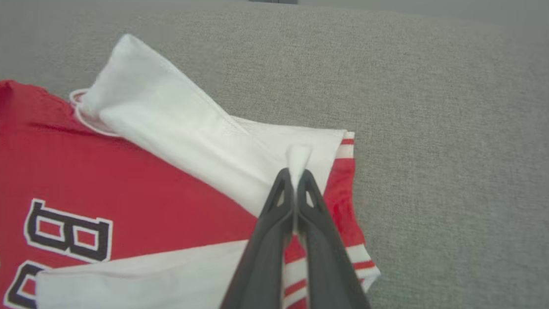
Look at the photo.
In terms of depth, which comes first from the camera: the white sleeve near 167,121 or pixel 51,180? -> The white sleeve near 167,121 sits closer.
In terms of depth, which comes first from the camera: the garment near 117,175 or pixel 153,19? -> The garment near 117,175 sits closer.
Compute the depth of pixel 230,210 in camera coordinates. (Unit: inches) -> Close to 5.8 inches.
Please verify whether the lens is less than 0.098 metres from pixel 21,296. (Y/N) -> N
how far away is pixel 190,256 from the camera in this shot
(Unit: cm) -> 13.6 centimetres from the camera.
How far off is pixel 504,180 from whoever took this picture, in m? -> Looks like 0.149 metres.
